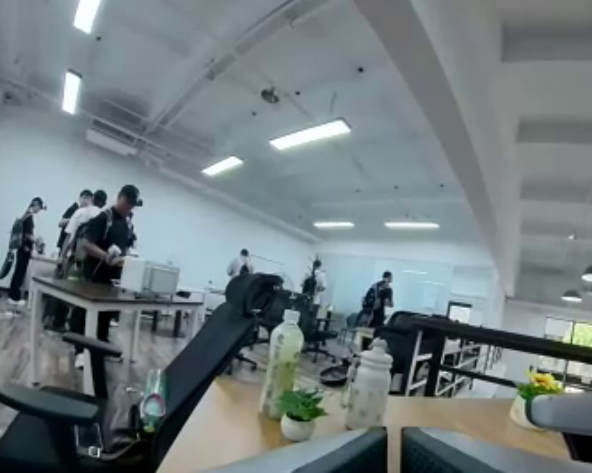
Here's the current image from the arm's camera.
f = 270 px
In the real scene, the point at 164,331 and the point at 493,224 are separated by 4.95 m, point to point.
Seen from the camera, the point at 575,164 lies at a depth of 2.71 m.
The z-distance from the camera to the point at 388,191 is 5.87 m.
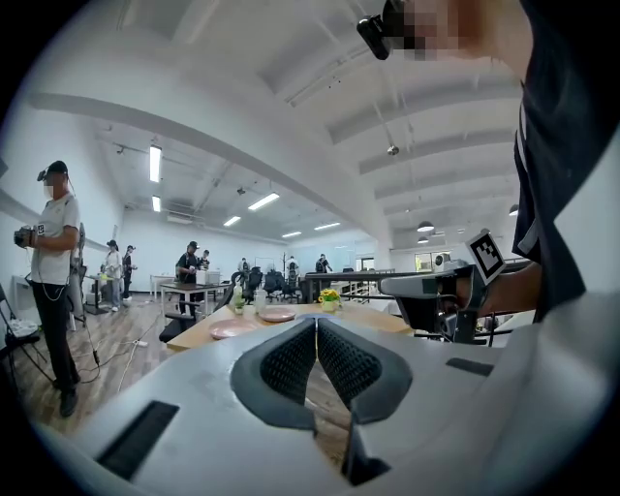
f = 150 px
In the real scene, the point at 404,185 and the point at 281,319 are separated by 5.52 m, point to point.
Seen from the camera, the point at 404,185 lies at a depth of 4.38 m.
The z-distance from the camera to the point at 422,155 is 2.68 m.
